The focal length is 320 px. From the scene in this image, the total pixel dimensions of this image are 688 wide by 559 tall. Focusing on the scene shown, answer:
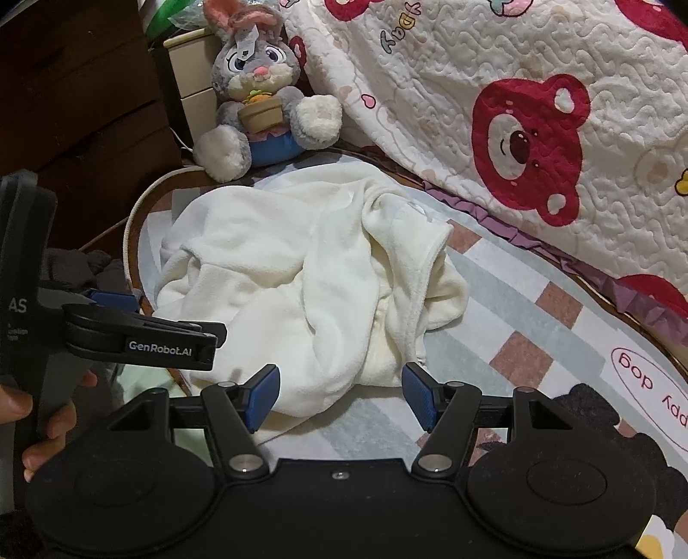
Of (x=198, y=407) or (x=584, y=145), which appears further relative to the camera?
(x=584, y=145)

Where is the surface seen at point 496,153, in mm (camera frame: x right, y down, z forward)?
(254, -241, 446)

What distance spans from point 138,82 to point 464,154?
0.578m

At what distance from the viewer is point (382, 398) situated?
33.2cm

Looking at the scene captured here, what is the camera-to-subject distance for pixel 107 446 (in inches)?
2.03

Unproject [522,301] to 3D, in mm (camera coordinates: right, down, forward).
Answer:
(255, 2, 403)

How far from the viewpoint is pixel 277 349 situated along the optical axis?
0.313m

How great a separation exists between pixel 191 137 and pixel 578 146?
80.0 centimetres

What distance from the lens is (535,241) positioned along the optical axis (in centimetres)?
46.4

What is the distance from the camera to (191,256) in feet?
1.151

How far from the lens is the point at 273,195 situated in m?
0.393

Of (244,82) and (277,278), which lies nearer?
(277,278)

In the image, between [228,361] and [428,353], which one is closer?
[228,361]

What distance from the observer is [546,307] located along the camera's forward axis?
1.289ft

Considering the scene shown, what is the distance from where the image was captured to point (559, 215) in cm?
40.1

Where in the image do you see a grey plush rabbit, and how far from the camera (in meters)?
[262,103], 0.529 meters

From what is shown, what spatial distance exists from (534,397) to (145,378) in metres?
0.407

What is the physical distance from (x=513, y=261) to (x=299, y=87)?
61.9cm
